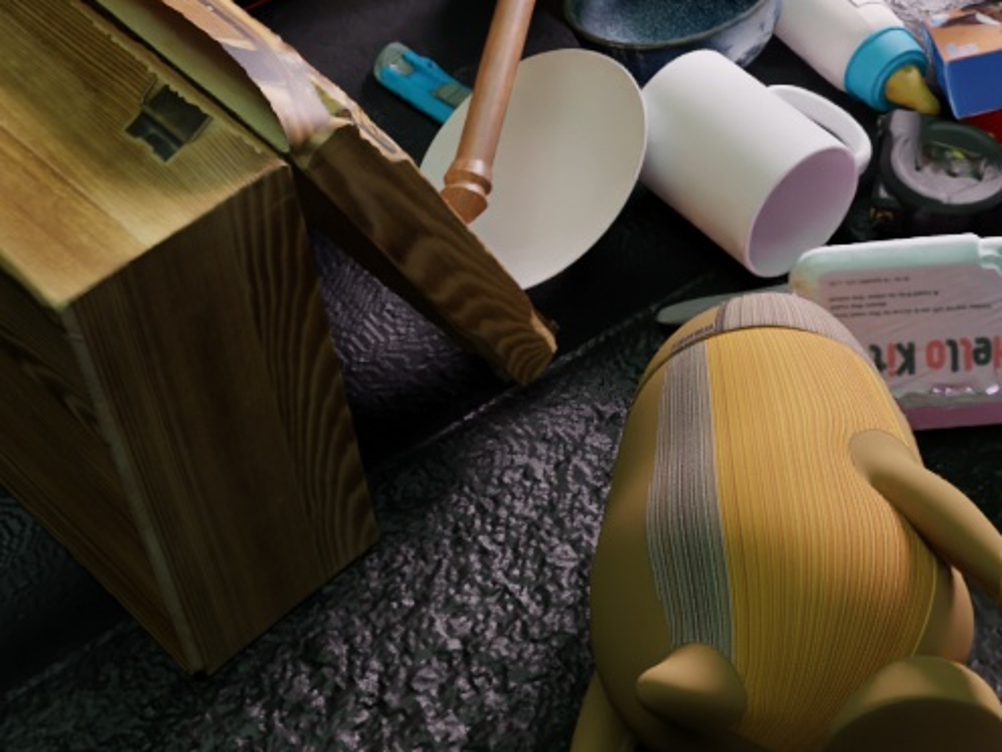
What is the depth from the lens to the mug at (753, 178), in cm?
90.2
